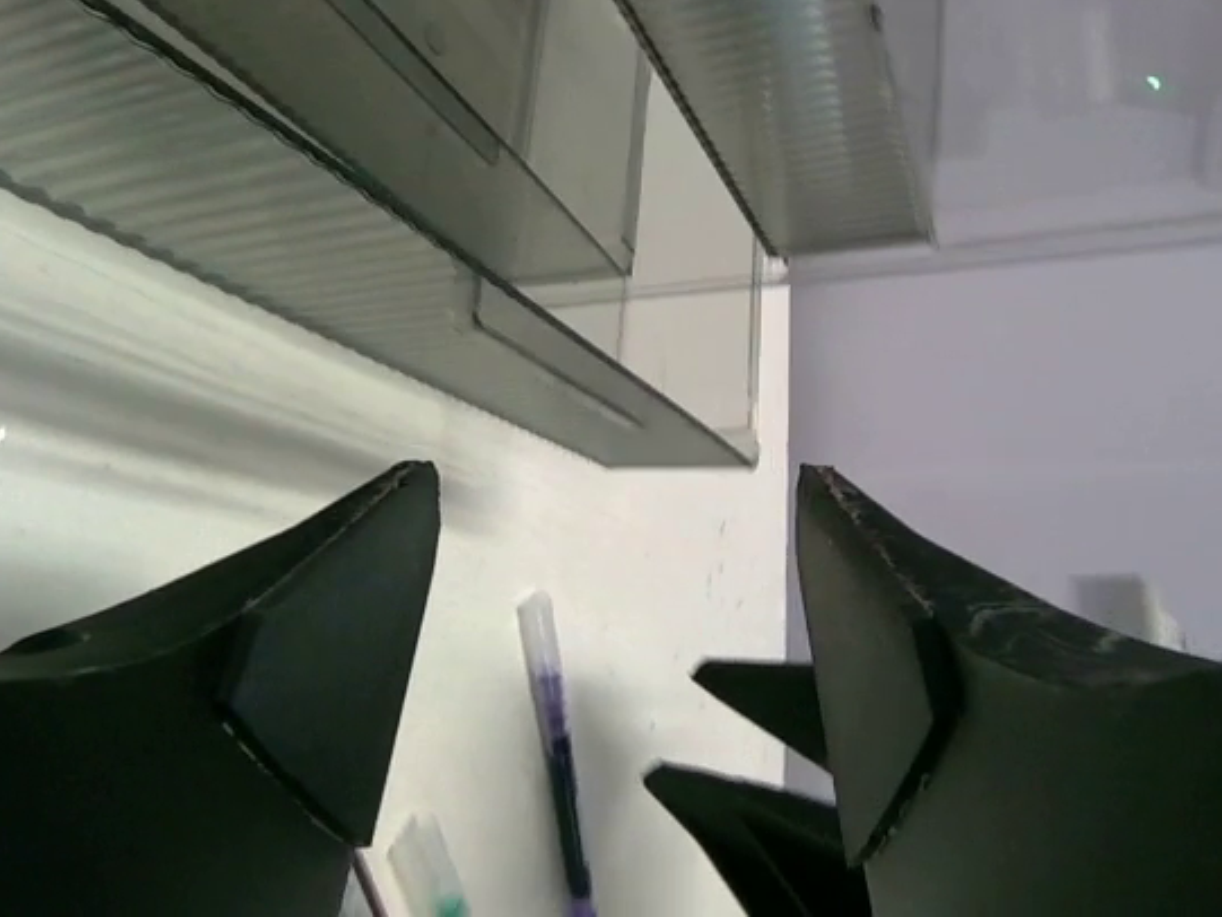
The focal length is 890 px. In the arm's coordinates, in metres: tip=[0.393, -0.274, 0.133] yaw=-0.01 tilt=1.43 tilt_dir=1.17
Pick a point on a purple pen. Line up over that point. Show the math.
Purple pen: at (554, 760)
Spot straight below the gripper: (111, 512)
Error right in the image ≈ 0.204 m
Error up in the image ≈ -0.073 m
Image right, in the arm's axes = (cos(yaw), sin(yaw)) = (cos(-0.01), sin(-0.01)) = (1.000, -0.010)
Image up, in the arm's axes = (-sin(yaw), cos(yaw)) = (0.010, 1.000)
Move = error right * image right + error up * image up = 0.204 * (1.000, -0.010) + (-0.073) * (0.010, 1.000) = (0.203, -0.075) m
Goal = tip + move = (0.393, -0.274) + (0.203, -0.075) = (0.596, -0.349) m
Length of the move = sqrt(0.203^2 + (-0.075)^2) = 0.216 m
Lined up already (within 0.02 m)? 0.216 >= 0.02, so no
